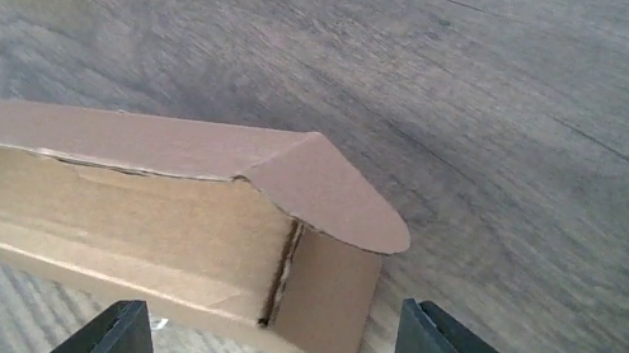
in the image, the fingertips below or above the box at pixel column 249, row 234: below
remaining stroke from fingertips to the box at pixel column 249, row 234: 4.2 centimetres
